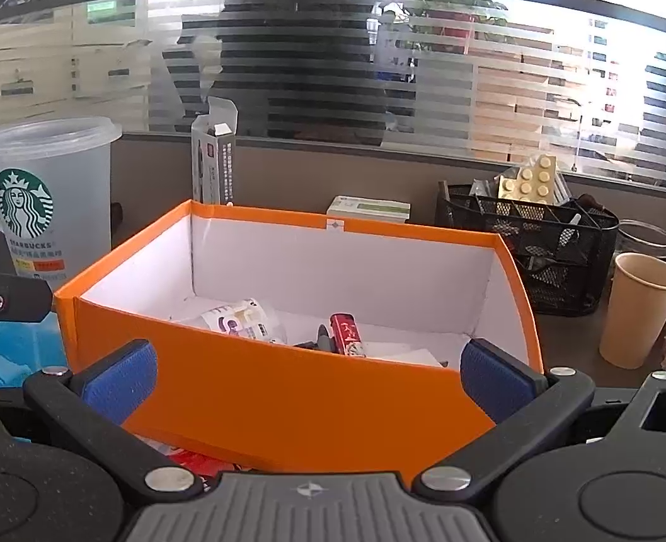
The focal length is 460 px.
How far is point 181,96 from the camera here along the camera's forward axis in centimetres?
57.2

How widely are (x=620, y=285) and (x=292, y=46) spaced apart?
0.448 m

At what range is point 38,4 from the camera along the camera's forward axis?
54.2cm

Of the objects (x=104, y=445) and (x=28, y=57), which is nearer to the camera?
(x=104, y=445)

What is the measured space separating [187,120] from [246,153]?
97 mm

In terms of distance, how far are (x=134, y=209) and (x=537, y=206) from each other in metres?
0.546

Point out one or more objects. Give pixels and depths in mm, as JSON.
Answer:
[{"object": "paper cup", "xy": [639, 310], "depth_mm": 359}]

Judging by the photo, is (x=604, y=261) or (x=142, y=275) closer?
(x=142, y=275)

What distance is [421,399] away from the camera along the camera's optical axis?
22.6 cm

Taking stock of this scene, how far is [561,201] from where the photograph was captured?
1.692ft

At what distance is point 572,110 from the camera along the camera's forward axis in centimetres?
49.0

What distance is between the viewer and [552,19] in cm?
45.0

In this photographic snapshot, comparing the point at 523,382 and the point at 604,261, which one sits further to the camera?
the point at 604,261

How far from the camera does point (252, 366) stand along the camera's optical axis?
0.770ft

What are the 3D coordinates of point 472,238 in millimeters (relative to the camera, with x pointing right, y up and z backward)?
(119, 27, -388)

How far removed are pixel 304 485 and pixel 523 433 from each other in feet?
0.121

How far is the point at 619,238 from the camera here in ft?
1.544

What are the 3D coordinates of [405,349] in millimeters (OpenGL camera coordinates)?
(60, -64, -381)
